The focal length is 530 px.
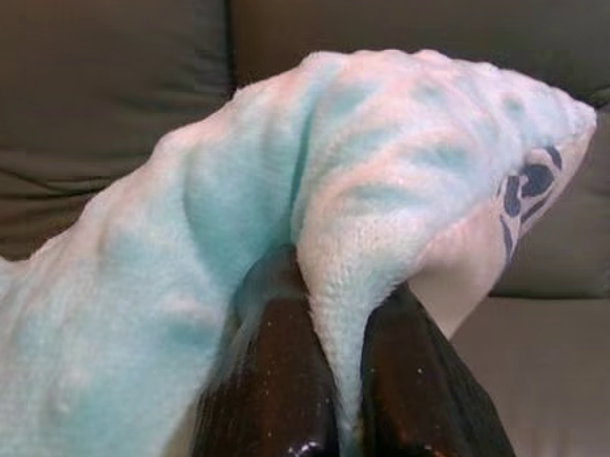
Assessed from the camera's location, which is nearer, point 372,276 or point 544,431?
point 372,276

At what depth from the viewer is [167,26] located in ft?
2.66

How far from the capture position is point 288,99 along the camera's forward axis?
116 millimetres

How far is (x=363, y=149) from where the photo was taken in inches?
3.82

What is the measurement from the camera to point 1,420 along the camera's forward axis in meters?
0.08

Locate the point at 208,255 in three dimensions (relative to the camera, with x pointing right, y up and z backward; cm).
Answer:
(-1.9, -0.5, -10.2)

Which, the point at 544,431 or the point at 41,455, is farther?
the point at 544,431

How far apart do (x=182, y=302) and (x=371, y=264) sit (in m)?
0.04

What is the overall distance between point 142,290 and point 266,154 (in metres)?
0.04

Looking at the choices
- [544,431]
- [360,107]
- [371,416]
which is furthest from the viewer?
[544,431]

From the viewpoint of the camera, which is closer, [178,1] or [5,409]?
[5,409]

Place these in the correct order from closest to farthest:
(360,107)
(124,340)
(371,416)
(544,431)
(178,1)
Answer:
(371,416)
(124,340)
(360,107)
(544,431)
(178,1)

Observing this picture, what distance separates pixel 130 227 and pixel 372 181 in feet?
0.15

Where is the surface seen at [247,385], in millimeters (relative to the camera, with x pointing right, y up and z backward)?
(-7, -18, -62)

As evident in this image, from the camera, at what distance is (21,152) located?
832 millimetres

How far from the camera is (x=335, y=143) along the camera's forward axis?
102mm

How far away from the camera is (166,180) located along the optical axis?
0.11m

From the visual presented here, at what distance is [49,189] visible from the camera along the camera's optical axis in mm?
839

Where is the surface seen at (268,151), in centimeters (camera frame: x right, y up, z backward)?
(-0.7, 1.6, -10.9)

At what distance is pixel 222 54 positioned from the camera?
2.780 ft

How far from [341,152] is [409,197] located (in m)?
0.02

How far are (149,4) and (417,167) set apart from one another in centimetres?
82.4
